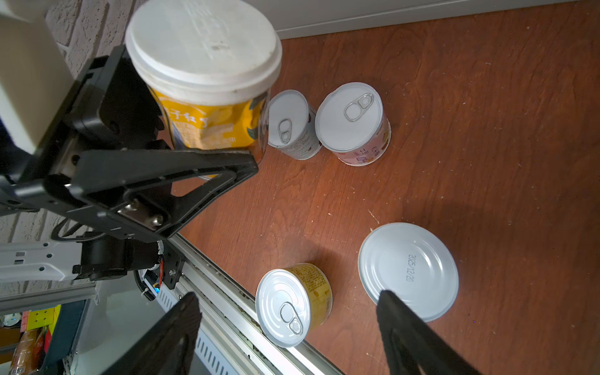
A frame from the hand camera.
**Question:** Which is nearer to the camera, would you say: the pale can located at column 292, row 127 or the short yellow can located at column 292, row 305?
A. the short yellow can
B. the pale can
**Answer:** A. the short yellow can

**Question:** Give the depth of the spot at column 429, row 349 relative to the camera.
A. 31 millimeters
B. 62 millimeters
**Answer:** B. 62 millimeters

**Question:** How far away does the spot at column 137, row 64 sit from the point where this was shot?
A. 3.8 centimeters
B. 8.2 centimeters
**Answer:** B. 8.2 centimeters

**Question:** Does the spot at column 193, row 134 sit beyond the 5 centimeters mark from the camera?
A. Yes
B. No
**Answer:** A. Yes

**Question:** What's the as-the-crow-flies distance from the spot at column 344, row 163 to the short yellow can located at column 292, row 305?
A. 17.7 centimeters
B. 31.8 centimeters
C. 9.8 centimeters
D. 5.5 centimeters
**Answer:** A. 17.7 centimeters

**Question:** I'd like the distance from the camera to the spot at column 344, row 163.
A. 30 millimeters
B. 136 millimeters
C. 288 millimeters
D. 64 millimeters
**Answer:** C. 288 millimeters

